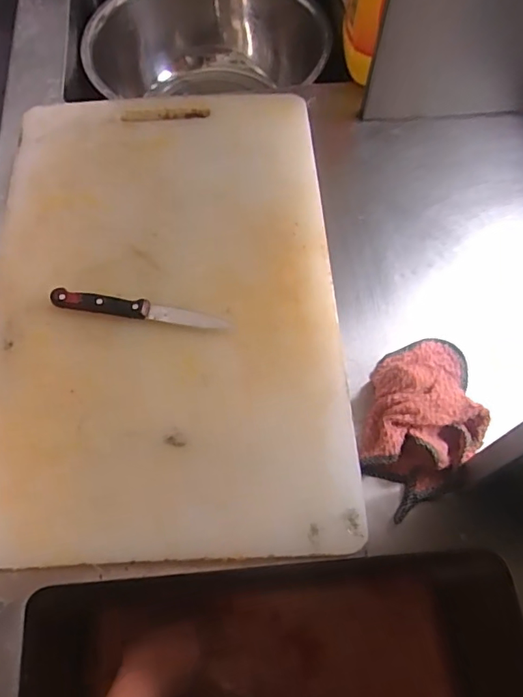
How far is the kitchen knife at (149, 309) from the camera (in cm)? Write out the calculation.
Opposite edges: (49, 296), (226, 322)
Real span parallel to the image plane ≈ 17.1 cm
Apparent span = √((226 - 49)² + (322 - 296)²) = 179 px
Focal length ≈ 500 px
Distance = focal length · real span / apparent span = 500 · 17.1 / 179 = 47.8 cm
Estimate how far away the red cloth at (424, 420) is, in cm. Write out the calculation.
Opposite edges: (399, 349), (399, 524)
Real span parallel to the image plane ≈ 15.9 cm
Apparent span = 524 - 349 = 175 px
Distance = focal length · real span / apparent span = 500 · 15.9 / 175 = 45.4 cm
